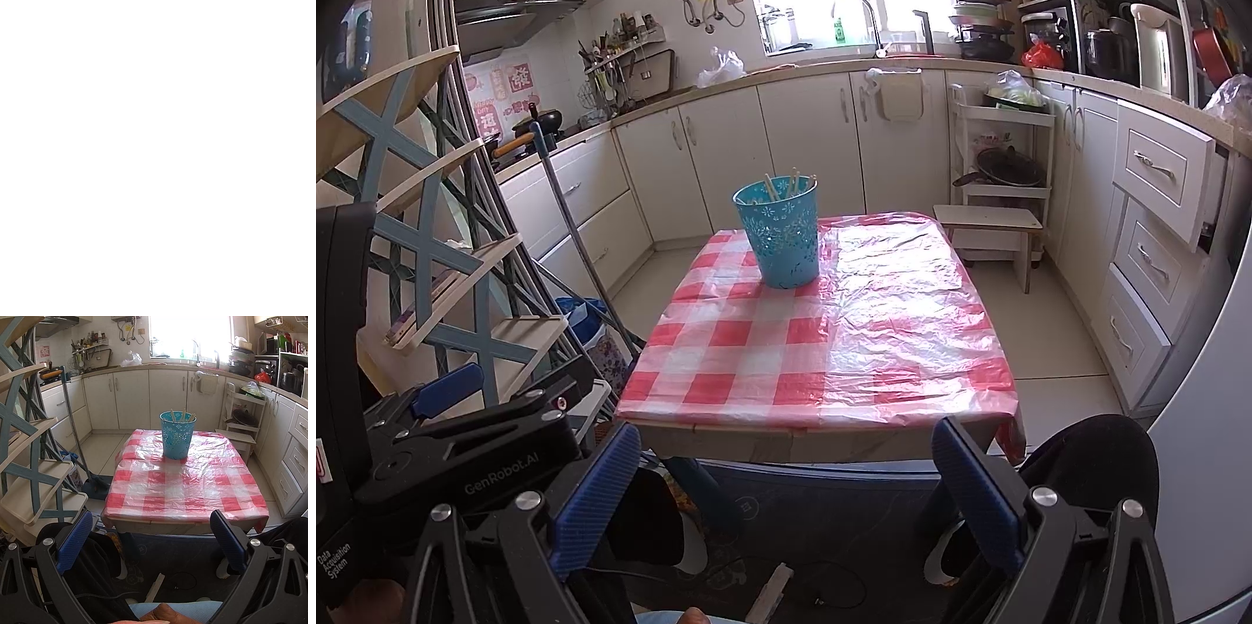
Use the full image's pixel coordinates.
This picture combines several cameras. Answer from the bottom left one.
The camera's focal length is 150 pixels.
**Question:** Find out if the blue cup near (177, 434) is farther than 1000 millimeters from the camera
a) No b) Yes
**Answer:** a)

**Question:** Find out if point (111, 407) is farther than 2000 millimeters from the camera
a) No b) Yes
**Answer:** a)

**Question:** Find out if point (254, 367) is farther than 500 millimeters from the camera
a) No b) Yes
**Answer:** b)

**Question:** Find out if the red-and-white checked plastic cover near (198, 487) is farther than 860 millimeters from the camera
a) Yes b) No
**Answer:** b)

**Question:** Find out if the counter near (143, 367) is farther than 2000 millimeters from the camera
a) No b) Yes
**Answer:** a)

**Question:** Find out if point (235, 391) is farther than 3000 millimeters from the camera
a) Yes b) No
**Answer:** b)

